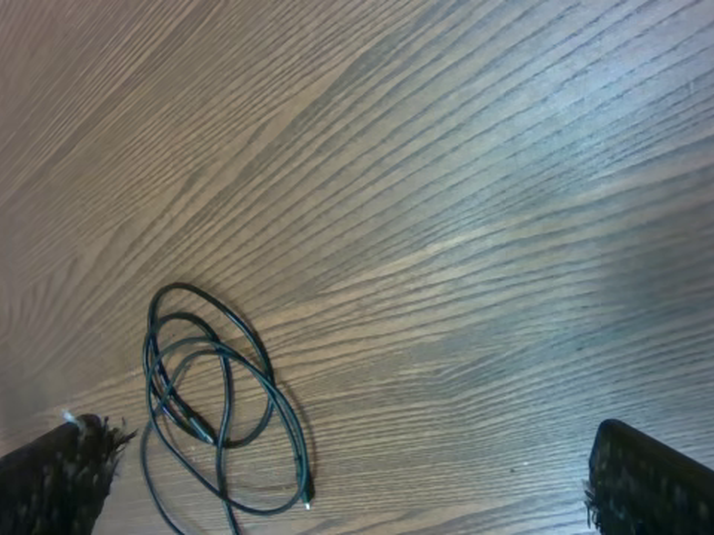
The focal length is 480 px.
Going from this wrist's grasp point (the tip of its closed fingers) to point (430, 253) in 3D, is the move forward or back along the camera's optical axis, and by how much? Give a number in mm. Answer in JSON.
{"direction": "forward", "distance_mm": 191}

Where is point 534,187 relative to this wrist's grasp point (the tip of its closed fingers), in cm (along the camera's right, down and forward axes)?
(9.3, -7.6, 15.7)

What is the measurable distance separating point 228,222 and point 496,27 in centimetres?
21.8

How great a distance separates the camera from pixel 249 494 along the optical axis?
404 mm

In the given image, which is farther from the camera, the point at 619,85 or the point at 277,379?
the point at 277,379

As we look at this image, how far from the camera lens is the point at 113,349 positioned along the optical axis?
0.45 m

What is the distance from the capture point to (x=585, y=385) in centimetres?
26.0

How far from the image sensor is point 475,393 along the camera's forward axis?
0.29 metres

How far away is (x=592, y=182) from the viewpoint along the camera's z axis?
0.782 ft

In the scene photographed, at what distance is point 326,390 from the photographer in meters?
0.34

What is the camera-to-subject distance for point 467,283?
0.915 ft

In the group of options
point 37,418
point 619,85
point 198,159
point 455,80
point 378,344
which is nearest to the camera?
point 619,85

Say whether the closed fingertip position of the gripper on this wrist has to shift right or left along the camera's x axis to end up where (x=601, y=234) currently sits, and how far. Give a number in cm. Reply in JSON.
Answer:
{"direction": "right", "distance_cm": 12.3}

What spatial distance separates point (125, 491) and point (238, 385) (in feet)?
0.74

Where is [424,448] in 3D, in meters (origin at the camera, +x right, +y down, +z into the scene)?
(0.044, 0.118, 0.315)

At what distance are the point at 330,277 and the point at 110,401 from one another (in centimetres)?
29.7

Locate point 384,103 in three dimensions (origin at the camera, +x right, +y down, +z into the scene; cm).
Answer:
(1.6, -9.6, 28.1)

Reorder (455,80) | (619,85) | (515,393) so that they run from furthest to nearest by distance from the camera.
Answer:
(515,393) → (455,80) → (619,85)

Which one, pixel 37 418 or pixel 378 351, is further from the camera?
pixel 37 418

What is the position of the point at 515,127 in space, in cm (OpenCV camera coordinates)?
(8.2, -7.3, 25.0)

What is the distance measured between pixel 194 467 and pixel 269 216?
250mm

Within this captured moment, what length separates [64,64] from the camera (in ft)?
1.33

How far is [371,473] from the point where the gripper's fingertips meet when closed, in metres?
0.27

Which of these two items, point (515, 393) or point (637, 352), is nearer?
point (637, 352)

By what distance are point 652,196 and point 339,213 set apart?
0.565ft

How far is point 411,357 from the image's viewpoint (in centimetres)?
30.6

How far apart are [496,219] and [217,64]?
0.22 metres
